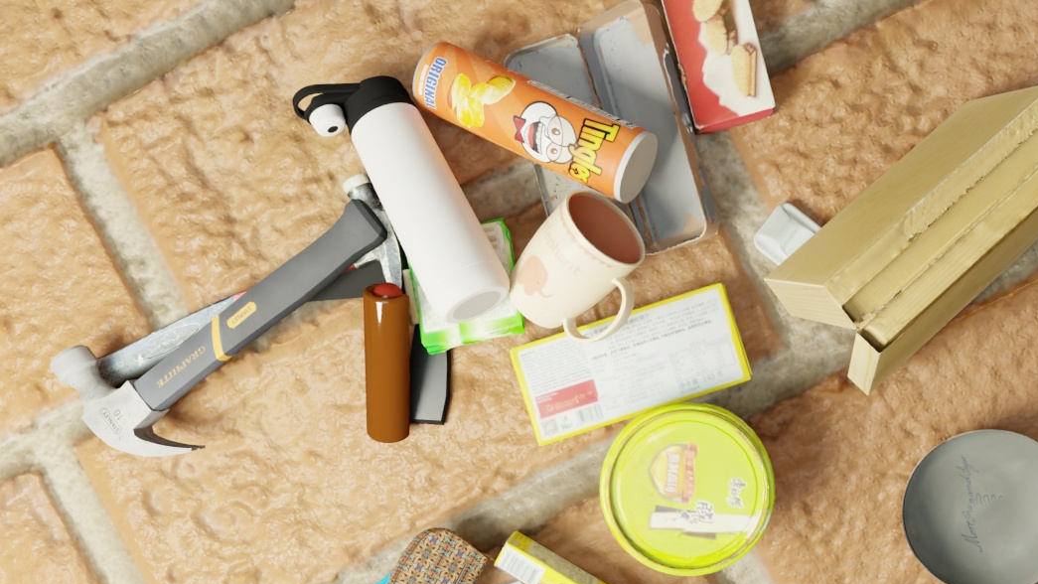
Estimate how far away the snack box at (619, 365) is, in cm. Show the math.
Edges: (522, 397), (737, 328)
Physical span parallel to the image plane ≈ 20.3 cm
Span in the image = √((737 - 522)² + (397 - 328)²) = 226 px
Focal length ≈ 910 px
Distance from the camera = focal length · physical span / span in the image = 910 · 20.3 / 226 = 81.7 cm
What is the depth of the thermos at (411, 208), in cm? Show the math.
Edges: (336, 84), (492, 308)
Physical span parallel to the image plane ≈ 23.2 cm
Span in the image = √((492 - 336)² + (308 - 84)²) = 273 px
Distance from the camera = focal length · physical span / span in the image = 910 · 23.2 / 273 = 77.3 cm
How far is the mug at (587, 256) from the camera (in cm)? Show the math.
Edges: (614, 203), (537, 325)
Physical span parallel to the image plane ≈ 12.2 cm
Span in the image = √((614 - 537)² + (325 - 203)²) = 144 px
Distance from the camera = focal length · physical span / span in the image = 910 · 12.2 / 144 = 77.1 cm
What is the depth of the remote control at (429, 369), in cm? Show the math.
Edges: (419, 326), (418, 423)
Physical span parallel to the image plane ≈ 8.9 cm
Span in the image = √((419 - 418)² + (423 - 326)²) = 97 px
Distance from the camera = focal length · physical span / span in the image = 910 · 8.9 / 97 = 83.5 cm
